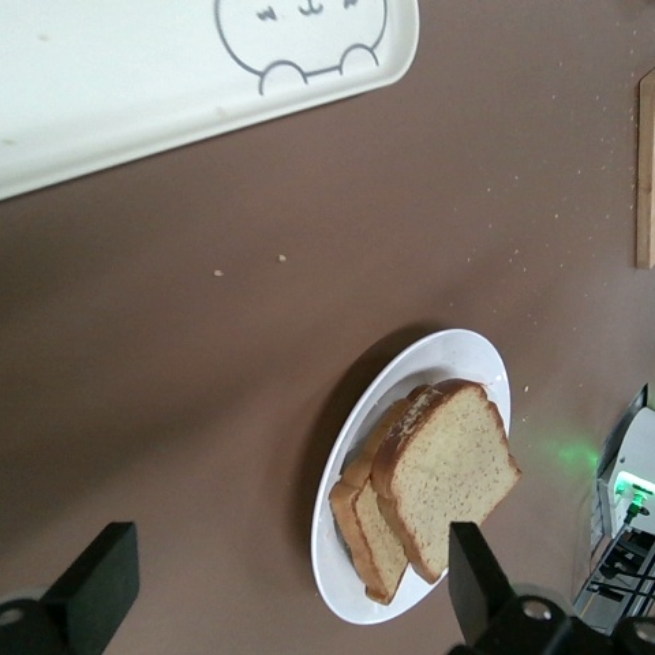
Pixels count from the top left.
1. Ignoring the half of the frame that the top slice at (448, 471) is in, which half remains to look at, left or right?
Left.
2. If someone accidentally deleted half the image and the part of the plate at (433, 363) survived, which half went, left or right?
Left.
